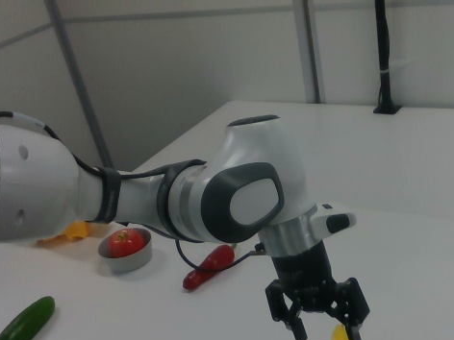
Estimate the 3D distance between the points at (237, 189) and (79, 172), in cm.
16.8
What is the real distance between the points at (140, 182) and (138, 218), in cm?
4.5
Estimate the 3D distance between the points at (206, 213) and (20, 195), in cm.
20.4
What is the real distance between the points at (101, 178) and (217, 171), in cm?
13.4
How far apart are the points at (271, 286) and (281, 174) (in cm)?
19.9
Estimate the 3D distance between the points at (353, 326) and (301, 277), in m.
0.106
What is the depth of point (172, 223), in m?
0.706
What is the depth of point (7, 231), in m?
0.506
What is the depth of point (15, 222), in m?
0.503
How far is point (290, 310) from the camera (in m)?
0.834
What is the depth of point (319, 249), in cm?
77.5
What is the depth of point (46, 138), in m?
0.537
